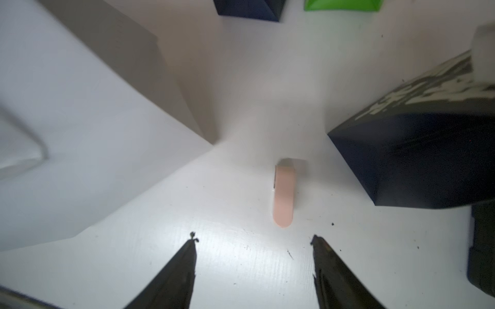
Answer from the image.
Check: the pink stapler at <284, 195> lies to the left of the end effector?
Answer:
No.
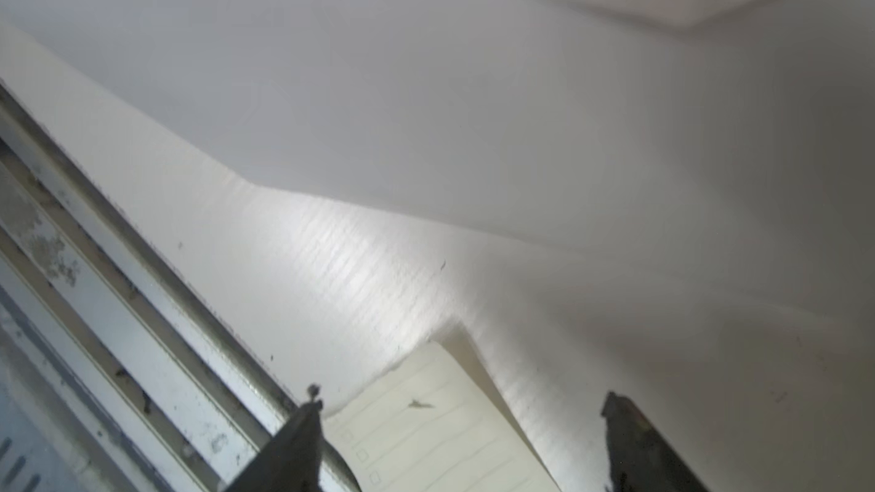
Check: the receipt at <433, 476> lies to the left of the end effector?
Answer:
Yes.
